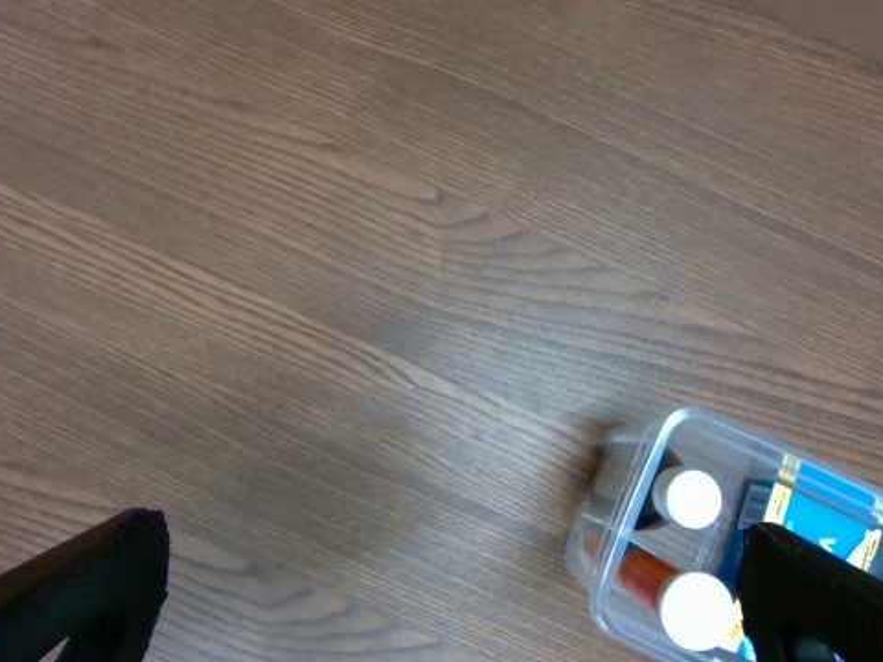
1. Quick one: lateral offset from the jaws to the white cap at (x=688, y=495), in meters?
Right: 0.122 m.
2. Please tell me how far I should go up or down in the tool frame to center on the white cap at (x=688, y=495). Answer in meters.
Down: 0.138 m.
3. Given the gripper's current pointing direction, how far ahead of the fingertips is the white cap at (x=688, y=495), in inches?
6.6 in.
